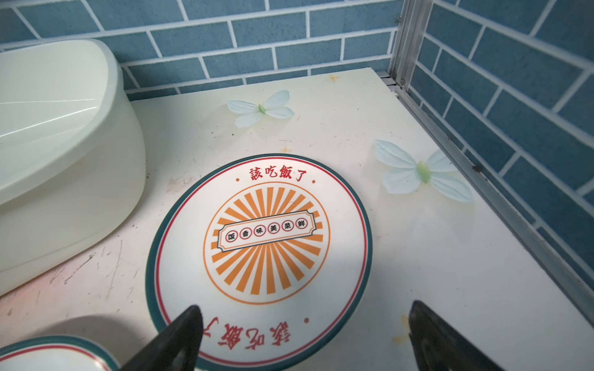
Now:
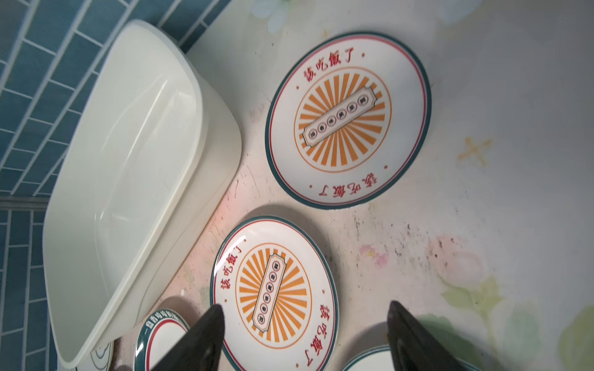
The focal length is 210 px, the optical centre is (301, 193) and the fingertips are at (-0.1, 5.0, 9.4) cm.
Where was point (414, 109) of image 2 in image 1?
[352, 256]
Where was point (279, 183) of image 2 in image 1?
[147, 288]
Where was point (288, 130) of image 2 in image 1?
[203, 219]
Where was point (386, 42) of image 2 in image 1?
[337, 181]
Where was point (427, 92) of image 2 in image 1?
[368, 241]
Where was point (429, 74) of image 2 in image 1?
[372, 226]
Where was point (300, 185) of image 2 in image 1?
[178, 302]
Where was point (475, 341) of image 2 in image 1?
out of view
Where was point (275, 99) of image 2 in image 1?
[207, 177]
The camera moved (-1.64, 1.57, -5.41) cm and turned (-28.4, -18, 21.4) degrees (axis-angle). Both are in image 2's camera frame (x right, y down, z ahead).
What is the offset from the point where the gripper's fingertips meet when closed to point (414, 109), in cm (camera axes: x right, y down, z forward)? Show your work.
Match in image 1: (352, 256)
Lens distortion: small
With the camera's turn undone = (352, 256) rotated by (28.4, 18, -21.4) degrees = (433, 112)
Shift in x = 433 − 414 = 19 px
Pixels from centre = 433 − 301 = 132 px
Depth = (focal length × move right − pixels from centre × move ahead) ÷ shift = (210 × (-1.64) − 132 × (-5.41)) ÷ 19 = (-344.4 − (-714.12)) ÷ 19 = 369.72 ÷ 19 = 19.5 cm
Right of the camera ≈ 10.5 cm
Down from the camera ≈ -7.3 cm
From the fingertips = (right, down, depth) − fingertips = (10.5, -7.3, 19.5) − (-0.1, 5.0, 9.4) = (10.6, -12.3, 10.1) cm
Would closing now pinch that exact spot? no
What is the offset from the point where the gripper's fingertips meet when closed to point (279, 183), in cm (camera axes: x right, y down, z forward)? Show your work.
Match in image 1: (147, 288)
Lens distortion: small, but non-square pixels can throw off triangulation
Depth ≈ 24.8 cm
Right of the camera = (x − centre x) × depth ÷ focal length = (279 − 301) × 24.8 ÷ 210 = -2.6 cm
Down from the camera = (y − centre y) × depth ÷ focal length = (183 − 193) × 24.8 ÷ 210 = -1.2 cm
From the fingertips = (right, down, depth) − fingertips = (-2.6, -1.2, 24.8) − (-0.1, 5.0, 9.4) = (-2.5, -6.2, 15.4) cm
Would closing now pinch that exact spot? no
